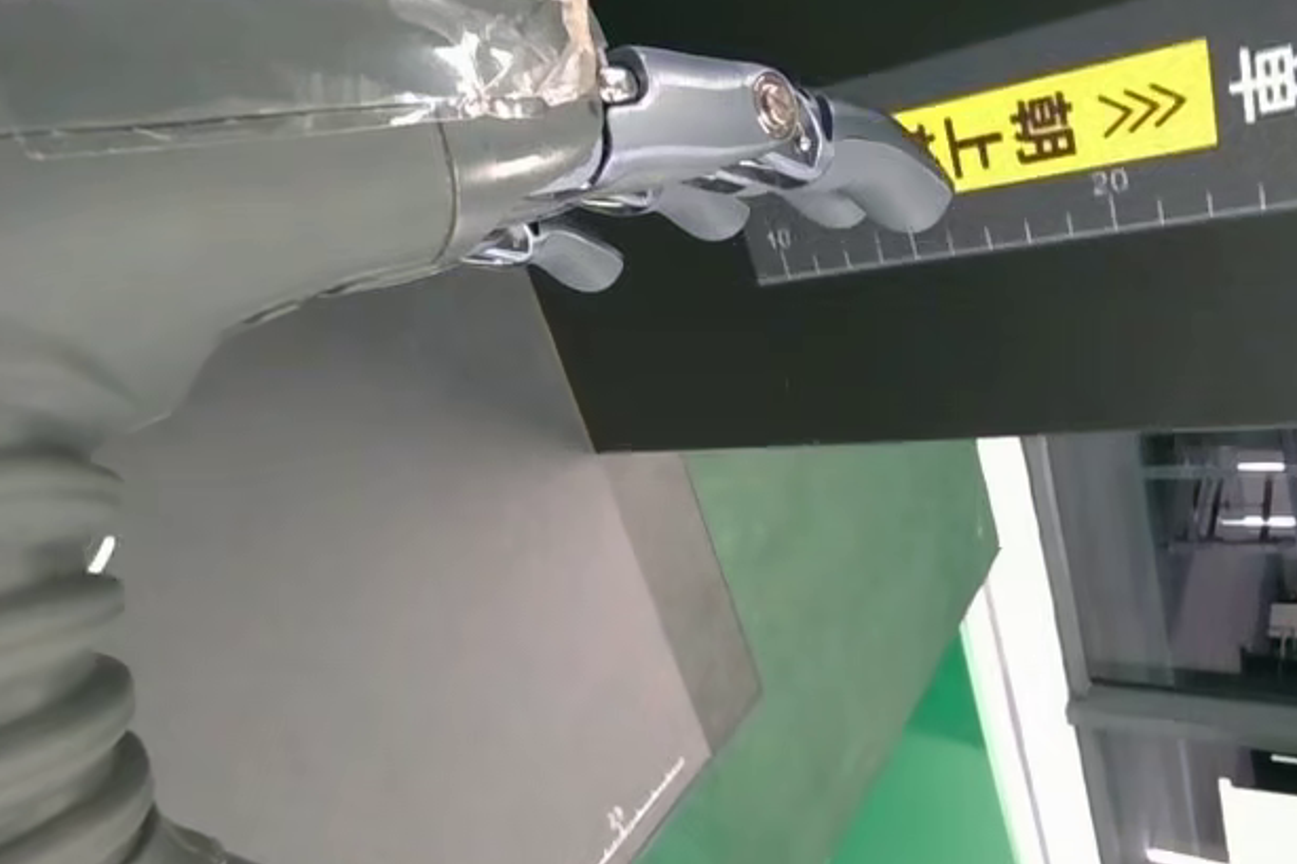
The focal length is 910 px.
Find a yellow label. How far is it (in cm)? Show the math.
Location: (1122, 110)
Edges: (1052, 77), (1071, 173)
Apparent span = √((1071 - 1052)² + (173 - 77)²) = 98 px
Physical span ≈ 2.1 cm
Distance = focal length · physical span / apparent span = 910 · 2.1 / 98 = 19.5 cm
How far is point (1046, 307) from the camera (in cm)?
22.2
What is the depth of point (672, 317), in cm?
28.8
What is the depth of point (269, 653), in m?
0.229
